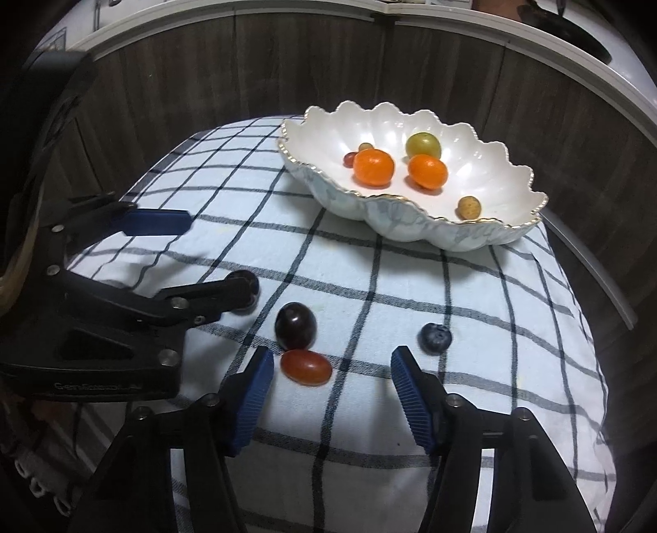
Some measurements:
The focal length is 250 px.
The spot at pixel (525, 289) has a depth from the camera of 18.4 cm.
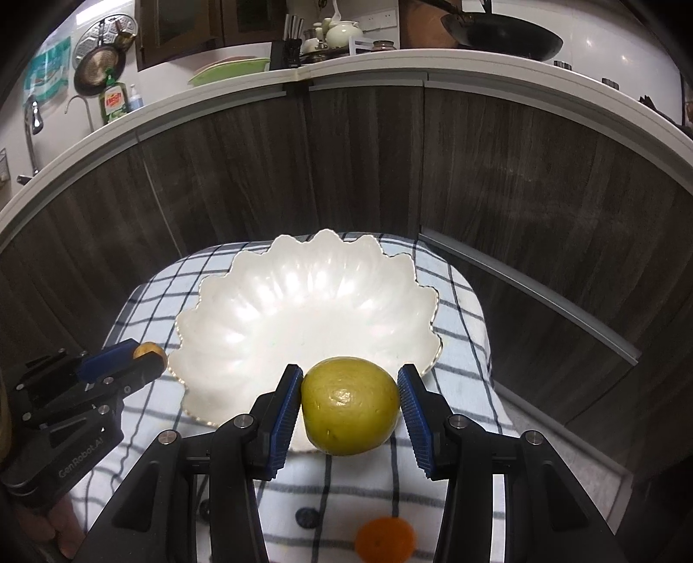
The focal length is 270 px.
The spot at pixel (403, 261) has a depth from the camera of 30.0 cm.
